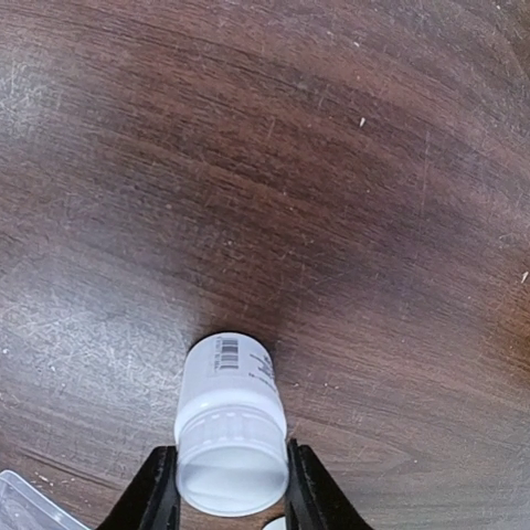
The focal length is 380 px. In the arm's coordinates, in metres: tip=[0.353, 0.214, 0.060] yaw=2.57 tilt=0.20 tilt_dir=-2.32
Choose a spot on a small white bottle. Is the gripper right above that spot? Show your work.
Small white bottle: at (232, 424)
Where the gripper would land: (232, 462)
Error right in the picture ≈ 0.000 m
Error up in the picture ≈ 0.017 m
Picture right, in the arm's axes = (cos(yaw), sin(yaw)) = (cos(2.57), sin(2.57)) = (-0.841, 0.541)
Picture up, in the arm's axes = (-sin(yaw), cos(yaw)) = (-0.541, -0.841)
Move = error right × picture right + error up × picture up = 0.000 × (-0.841, 0.541) + 0.017 × (-0.541, -0.841) = (-0.009, -0.014) m
Target = tip + move = (0.353, 0.214) + (-0.009, -0.014) = (0.344, 0.200) m
Distance to move = √((-0.009)² + (-0.014)²) = 0.017 m
Lined up (within 0.02 m)? 0.017 < 0.02, so yes
